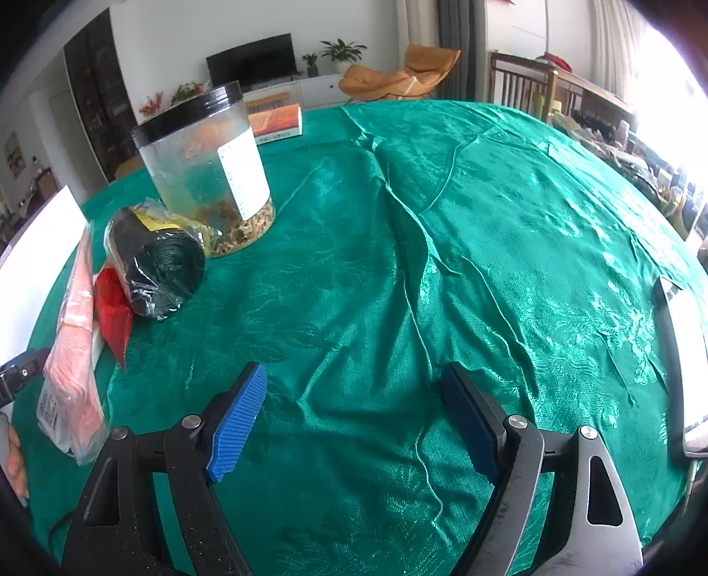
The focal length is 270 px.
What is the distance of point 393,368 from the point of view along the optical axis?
121 mm

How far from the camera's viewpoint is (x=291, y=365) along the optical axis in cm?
12.8

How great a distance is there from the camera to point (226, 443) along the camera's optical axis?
0.07 metres

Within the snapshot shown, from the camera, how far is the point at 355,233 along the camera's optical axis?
7.32 inches

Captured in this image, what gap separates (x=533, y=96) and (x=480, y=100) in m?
0.58

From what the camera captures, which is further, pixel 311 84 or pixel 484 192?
pixel 311 84

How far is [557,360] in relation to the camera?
0.11 m

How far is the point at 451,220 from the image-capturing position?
18.6 centimetres

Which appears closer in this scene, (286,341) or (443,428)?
(443,428)

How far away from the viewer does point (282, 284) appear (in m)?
0.16

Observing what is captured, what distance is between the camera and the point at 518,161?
0.823ft

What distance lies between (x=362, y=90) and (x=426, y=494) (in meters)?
2.00

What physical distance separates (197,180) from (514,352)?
0.21 metres

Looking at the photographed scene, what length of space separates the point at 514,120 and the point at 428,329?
0.52m

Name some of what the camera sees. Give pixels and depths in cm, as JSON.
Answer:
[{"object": "black bag roll", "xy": [155, 266], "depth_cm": 13.4}, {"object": "black lid", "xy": [189, 112], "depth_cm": 11.1}]

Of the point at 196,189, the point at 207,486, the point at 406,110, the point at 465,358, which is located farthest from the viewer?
the point at 406,110

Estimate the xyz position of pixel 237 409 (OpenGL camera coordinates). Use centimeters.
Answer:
(-3.8, -3.9, -8.1)

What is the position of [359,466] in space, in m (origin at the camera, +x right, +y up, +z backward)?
(0.004, -0.070, -0.095)
